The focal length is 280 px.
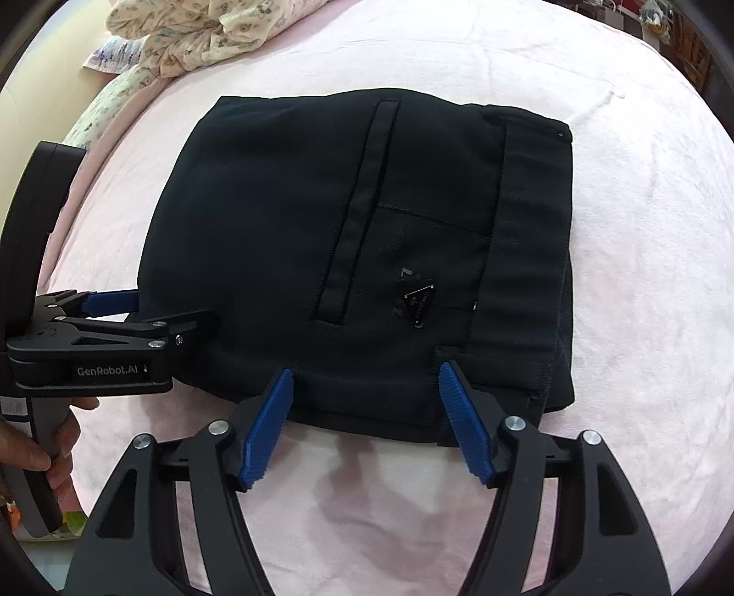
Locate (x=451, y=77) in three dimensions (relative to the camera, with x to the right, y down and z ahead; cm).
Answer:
(9.4, -24.4, 22.9)

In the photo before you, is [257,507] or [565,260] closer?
[565,260]

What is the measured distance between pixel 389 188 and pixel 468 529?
0.198 meters

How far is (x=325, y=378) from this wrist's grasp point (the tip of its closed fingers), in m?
0.021

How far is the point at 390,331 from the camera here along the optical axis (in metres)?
0.131

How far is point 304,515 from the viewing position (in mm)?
134

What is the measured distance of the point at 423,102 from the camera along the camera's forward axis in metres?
0.135

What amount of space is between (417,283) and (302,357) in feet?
0.223

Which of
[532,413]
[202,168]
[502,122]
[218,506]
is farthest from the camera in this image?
[202,168]

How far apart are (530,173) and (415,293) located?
90 millimetres

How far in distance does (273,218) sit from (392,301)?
3.22 inches

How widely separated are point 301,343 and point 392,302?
0.163 feet

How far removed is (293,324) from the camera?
0.140 meters

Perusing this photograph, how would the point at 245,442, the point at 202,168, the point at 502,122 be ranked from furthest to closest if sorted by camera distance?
1. the point at 202,168
2. the point at 502,122
3. the point at 245,442

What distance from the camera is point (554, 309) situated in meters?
0.108

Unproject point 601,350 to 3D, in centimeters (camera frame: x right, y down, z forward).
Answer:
(14.7, 3.2, 12.9)

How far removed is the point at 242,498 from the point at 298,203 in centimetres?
19.4

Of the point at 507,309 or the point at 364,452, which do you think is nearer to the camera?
the point at 507,309

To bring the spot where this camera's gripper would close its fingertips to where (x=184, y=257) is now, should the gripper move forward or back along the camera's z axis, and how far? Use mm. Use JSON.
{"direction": "forward", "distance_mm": 31}

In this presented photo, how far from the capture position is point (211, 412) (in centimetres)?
16.3

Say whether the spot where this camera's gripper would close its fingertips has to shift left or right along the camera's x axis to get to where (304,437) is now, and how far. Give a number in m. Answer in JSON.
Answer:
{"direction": "left", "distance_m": 0.037}

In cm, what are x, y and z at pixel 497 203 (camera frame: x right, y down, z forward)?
(6.6, -4.8, 12.5)

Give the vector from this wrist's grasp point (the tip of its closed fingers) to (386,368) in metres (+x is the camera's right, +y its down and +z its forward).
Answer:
(0.008, -0.003, 0.001)

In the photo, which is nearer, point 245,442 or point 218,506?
point 218,506

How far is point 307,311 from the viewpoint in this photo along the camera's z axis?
0.139m

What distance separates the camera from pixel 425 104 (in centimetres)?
13.4

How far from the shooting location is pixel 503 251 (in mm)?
120
